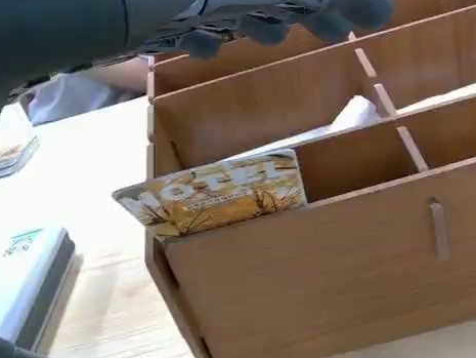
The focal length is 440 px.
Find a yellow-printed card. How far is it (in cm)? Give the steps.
Pixel: (211, 195)
Edge pixels: (133, 215), (301, 174)
Size in pixels = sqrt((301 - 133)**2 + (215 - 174)**2) = 173 px
True size ~ 4.9 cm
Distance = focal length * true size / size in pixels = 440 * 4.9 / 173 = 12.5 cm
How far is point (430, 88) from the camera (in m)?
0.190
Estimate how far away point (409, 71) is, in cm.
18.6
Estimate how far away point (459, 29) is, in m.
0.180
